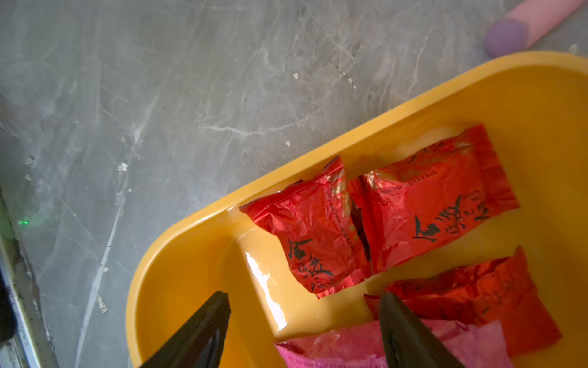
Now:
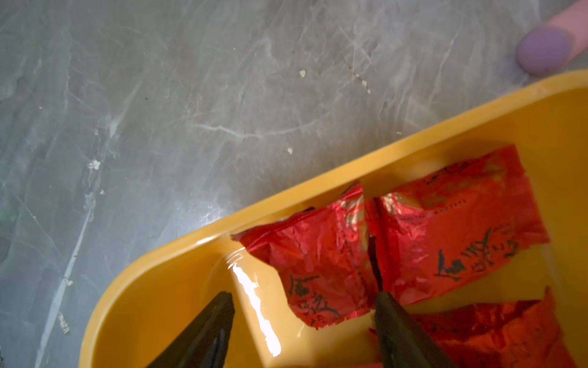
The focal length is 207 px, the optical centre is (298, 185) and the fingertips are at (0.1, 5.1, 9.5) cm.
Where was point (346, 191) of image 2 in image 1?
[328, 165]
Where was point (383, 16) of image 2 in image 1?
[364, 20]
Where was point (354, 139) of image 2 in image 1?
[343, 129]
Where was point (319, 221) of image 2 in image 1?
[310, 194]
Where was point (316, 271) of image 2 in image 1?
[309, 235]
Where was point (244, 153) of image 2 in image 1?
[249, 149]
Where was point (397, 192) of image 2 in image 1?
[378, 169]
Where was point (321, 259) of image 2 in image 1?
[313, 224]
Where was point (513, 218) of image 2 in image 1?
[482, 187]
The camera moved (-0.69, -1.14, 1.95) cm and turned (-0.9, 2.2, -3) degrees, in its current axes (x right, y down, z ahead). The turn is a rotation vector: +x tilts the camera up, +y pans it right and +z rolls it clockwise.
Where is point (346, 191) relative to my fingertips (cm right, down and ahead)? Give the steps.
In image 1: (328, 165)
Lens distortion: small, but non-square pixels can throw off triangulation
Depth by eye ≈ 8.3 cm
Right of the camera = (x − centre x) × depth / focal length = (346 − 298) × 8.3 / 207 = 1.9 cm
Down from the camera = (y − centre y) × depth / focal length = (191 − 185) × 8.3 / 207 = 0.2 cm
From the fingertips = (right, down, depth) − fingertips = (1.9, 0.2, 8.3) − (0.1, 5.1, 9.5) = (1.8, -4.9, -1.2) cm
Would closing now pinch that exact spot? no
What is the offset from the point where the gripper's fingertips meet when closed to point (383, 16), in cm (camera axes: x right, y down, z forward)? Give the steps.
In image 1: (364, 20)
Lens distortion: small, but non-square pixels can throw off triangulation
Depth by eye ≈ 13.9 cm
Right of the camera ≈ 5.7 cm
Down from the camera ≈ -10.6 cm
From the fingertips = (right, down, depth) − fingertips = (5.7, -10.6, 13.9) − (0.1, 5.1, 9.5) = (5.6, -15.7, 4.4) cm
Would closing now pinch that exact spot? no
